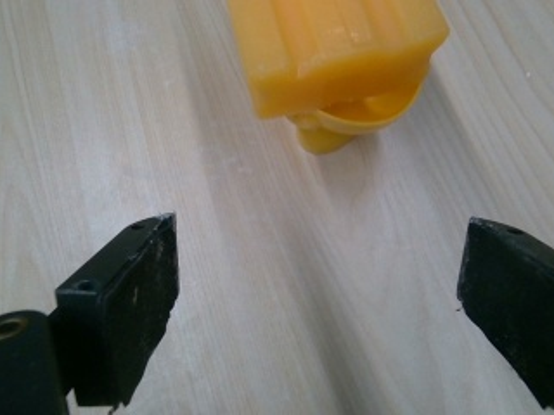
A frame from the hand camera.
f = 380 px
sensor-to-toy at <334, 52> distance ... 12.5cm
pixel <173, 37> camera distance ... 23.8cm
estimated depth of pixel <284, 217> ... 19.8cm
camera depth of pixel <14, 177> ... 21.5cm
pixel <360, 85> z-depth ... 14.0cm
